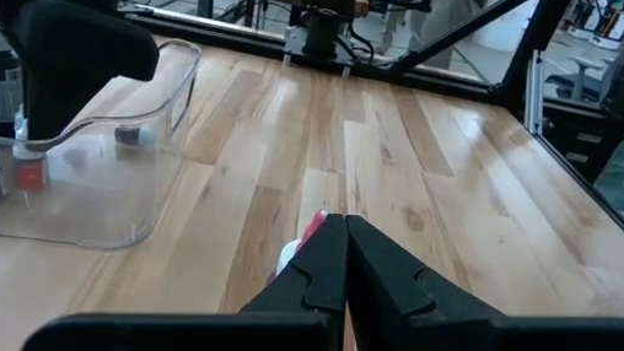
> Looking at this photo, is the point at (119, 252) or the point at (392, 201) farther from where the picture was taken?
the point at (392, 201)
> Estimate the camera's range to the point at (85, 232). No need to be exact.
29 centimetres
> Quick one: depth of the point at (79, 7)? No need to be exact.
19 centimetres
> please estimate depth for the point at (5, 176)
No need to be exact.
26 centimetres
> Camera-to-point at (285, 120) range? No need to be exact.
51 centimetres
> Is the point at (192, 185) less than 80 centimetres away from where the picture was taken? (yes/no)
yes
> In three-dimensional space, how far apart are the point at (5, 176) and the point at (79, 7)? No need to be exact.
13 centimetres
> What distance separates the point at (392, 201) from the point at (119, 252)? No need to be exact.
25 centimetres
